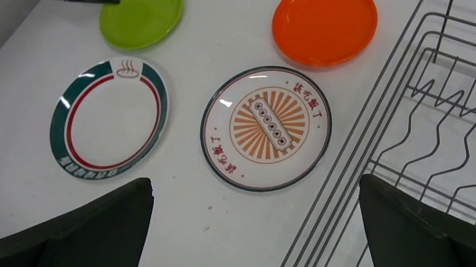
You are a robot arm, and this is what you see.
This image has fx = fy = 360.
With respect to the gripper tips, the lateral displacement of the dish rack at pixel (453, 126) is 9.3 inches to the right.
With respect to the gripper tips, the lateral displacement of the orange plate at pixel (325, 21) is 3.6 inches to the right.
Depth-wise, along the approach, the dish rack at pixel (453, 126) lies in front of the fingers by 8.3 inches.
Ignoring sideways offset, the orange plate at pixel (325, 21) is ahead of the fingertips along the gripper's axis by 15.3 inches.
